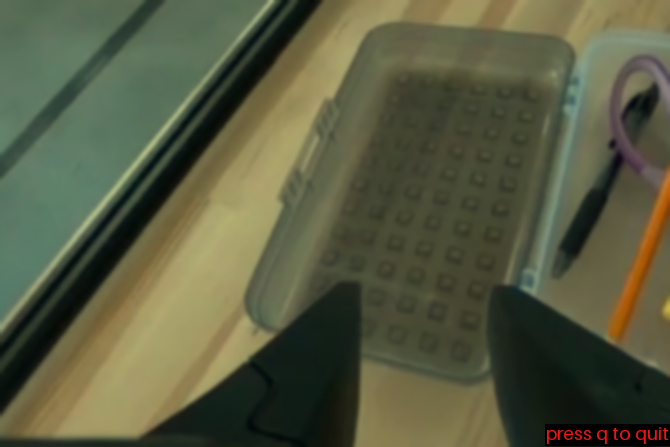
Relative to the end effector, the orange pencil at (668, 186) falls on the right.
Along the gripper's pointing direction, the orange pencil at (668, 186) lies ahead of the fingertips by 19.9 cm.
